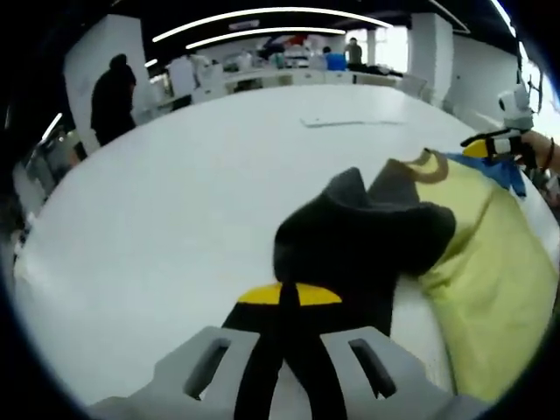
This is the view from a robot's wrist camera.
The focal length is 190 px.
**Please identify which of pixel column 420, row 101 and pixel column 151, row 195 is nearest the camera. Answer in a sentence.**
Between pixel column 420, row 101 and pixel column 151, row 195, the one closer to the camera is pixel column 151, row 195.

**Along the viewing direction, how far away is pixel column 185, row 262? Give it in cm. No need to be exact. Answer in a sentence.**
In this image, the depth of pixel column 185, row 262 is roughly 14 cm.

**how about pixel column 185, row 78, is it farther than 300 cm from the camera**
No

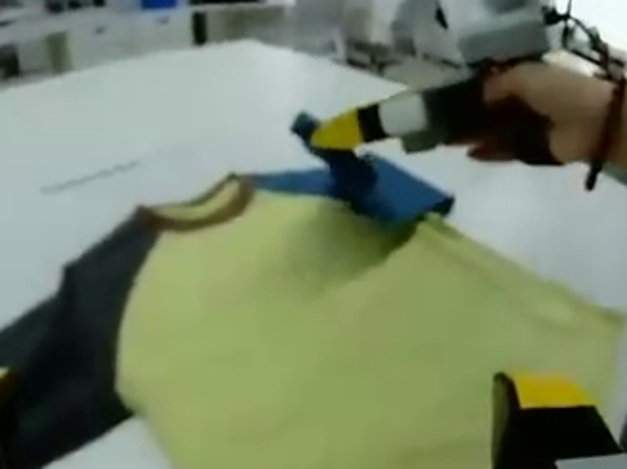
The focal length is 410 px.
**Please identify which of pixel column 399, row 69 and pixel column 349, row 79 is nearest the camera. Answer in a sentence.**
Between pixel column 399, row 69 and pixel column 349, row 79, the one closer to the camera is pixel column 349, row 79.

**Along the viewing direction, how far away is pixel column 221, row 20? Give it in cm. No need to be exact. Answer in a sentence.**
In this image, the depth of pixel column 221, row 20 is roughly 320 cm.

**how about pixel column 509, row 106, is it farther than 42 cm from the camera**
No

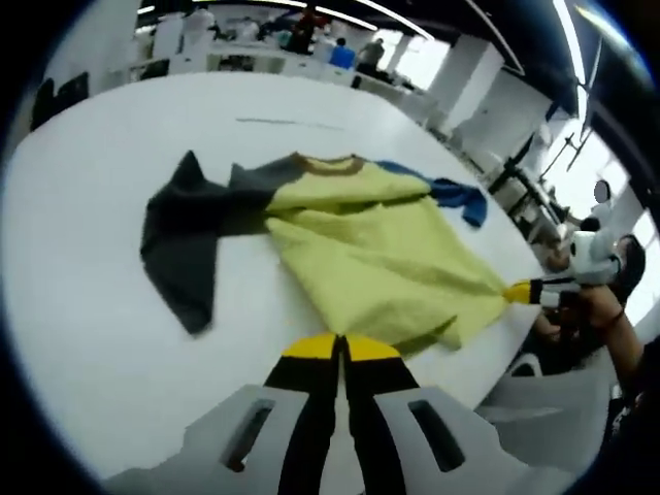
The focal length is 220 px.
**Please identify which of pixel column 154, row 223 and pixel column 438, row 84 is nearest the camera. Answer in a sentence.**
Between pixel column 154, row 223 and pixel column 438, row 84, the one closer to the camera is pixel column 154, row 223.

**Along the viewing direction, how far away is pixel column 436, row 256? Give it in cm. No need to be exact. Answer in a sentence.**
In this image, the depth of pixel column 436, row 256 is roughly 28 cm.

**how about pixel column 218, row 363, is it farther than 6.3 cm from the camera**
Yes

